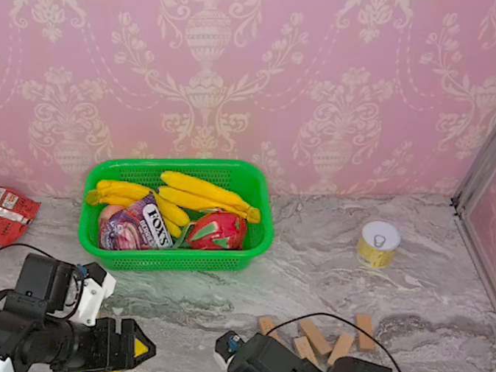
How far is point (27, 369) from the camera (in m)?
0.59
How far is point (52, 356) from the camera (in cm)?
65.7
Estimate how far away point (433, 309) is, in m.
1.05
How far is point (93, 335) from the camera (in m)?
0.70
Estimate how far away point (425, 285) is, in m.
1.09
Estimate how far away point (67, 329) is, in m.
0.68
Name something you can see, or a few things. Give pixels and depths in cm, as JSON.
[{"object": "red dragon fruit", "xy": [224, 231], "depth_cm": 105.9}]
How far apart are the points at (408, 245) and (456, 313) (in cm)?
17.6
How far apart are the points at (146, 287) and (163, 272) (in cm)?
4.9
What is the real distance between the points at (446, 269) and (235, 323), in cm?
46.0
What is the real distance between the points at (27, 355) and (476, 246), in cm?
105.7
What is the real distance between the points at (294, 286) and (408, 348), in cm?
23.4
